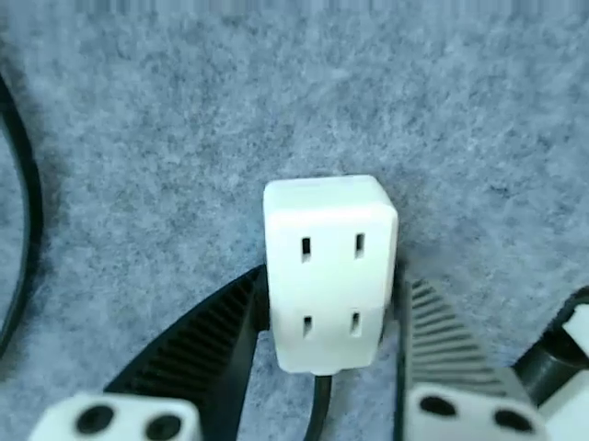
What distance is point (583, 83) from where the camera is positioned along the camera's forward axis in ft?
0.323

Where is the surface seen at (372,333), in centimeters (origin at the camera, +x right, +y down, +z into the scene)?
(2.1, 3.1, 11.4)

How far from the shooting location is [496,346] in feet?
0.451

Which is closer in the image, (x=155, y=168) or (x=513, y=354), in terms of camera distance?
(x=155, y=168)

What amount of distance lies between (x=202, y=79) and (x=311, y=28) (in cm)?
2.6

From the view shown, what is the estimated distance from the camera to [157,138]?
96 mm

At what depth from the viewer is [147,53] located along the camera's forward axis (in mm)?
88

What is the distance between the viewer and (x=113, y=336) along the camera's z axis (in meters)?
0.123

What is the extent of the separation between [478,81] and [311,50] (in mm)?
40

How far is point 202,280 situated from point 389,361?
0.228ft

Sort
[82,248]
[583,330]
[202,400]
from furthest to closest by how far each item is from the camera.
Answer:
[583,330]
[82,248]
[202,400]

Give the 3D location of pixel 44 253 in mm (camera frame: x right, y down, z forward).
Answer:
(-64, 8, 108)

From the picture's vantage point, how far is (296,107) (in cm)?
9.6

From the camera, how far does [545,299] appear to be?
5.10 inches

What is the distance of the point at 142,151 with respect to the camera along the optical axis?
97mm

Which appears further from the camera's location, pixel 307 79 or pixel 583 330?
pixel 583 330

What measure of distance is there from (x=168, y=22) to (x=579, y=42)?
0.091 metres

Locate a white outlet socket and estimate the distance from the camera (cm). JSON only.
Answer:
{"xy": [329, 243], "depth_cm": 9.8}
